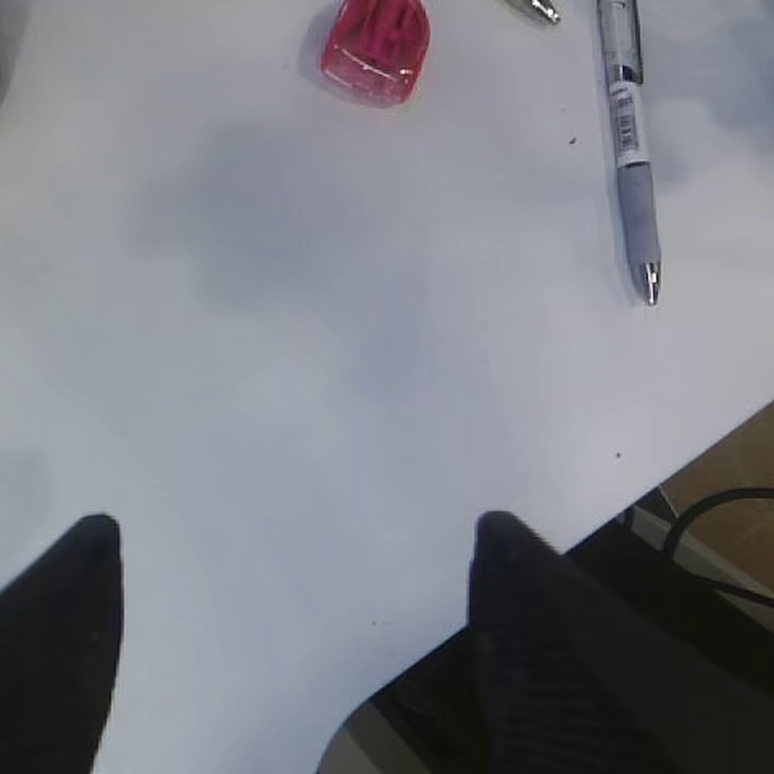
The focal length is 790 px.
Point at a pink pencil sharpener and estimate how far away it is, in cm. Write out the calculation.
Pixel: (376, 47)
Edge pixels: (332, 31), (421, 61)
Size in pixels = √((421 - 332)² + (61 - 31)²) = 94 px
True size ≈ 3.5 cm
Distance = focal length · true size / size in pixels = 790 · 3.5 / 94 = 29.4 cm
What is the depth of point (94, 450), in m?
0.285
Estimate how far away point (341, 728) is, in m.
0.288
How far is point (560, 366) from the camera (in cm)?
30.9
